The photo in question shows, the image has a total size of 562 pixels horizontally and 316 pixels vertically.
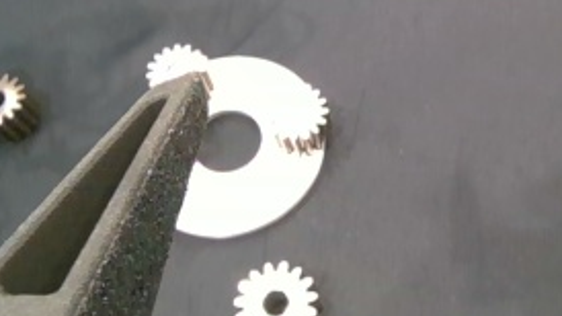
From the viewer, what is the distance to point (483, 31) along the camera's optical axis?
0.500m

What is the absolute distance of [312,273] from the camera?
44.6 cm

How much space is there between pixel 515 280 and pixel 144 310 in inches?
14.48

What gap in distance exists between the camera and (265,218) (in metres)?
0.461

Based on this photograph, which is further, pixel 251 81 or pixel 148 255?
pixel 251 81

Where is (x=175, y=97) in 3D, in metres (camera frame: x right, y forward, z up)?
(-0.017, 0.118, 0.010)

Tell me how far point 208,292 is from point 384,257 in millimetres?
117

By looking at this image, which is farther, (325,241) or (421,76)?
(421,76)

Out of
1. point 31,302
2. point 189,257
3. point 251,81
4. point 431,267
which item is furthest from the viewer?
point 251,81

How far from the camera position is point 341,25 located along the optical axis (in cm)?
52.3

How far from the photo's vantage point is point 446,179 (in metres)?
0.456

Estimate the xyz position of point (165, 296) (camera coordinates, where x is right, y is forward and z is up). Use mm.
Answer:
(-72, 458, -89)

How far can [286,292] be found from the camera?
1.425 feet

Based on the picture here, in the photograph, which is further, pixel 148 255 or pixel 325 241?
pixel 325 241

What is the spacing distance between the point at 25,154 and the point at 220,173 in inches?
5.79

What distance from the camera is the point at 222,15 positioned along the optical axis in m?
0.545

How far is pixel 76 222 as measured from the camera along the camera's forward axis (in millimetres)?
96

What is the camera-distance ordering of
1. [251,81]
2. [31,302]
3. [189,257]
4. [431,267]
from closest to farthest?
[31,302] < [431,267] < [189,257] < [251,81]

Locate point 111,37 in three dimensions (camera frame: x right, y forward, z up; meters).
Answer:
(-0.130, 0.552, 0.095)

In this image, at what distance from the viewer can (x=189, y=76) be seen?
4.86 inches

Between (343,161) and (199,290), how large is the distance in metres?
0.129

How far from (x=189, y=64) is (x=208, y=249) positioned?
13.7cm

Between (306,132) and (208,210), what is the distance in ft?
0.280
